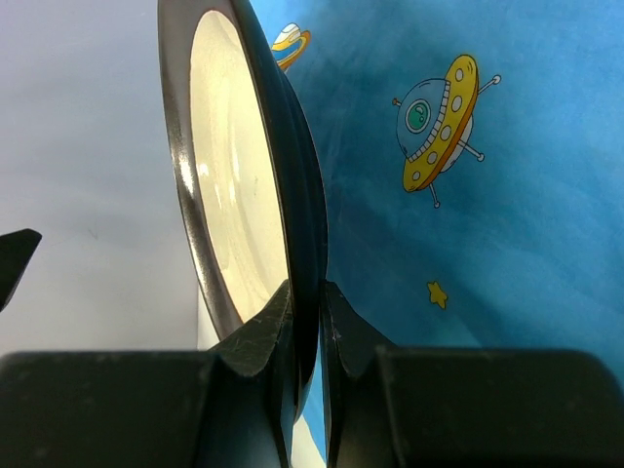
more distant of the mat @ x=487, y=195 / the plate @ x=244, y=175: plate
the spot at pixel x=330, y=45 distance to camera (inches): 8.3
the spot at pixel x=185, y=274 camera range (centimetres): 65.0
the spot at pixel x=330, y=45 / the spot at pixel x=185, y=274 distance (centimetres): 52.0
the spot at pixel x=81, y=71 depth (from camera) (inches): 17.1
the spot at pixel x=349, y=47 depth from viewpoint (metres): 0.196
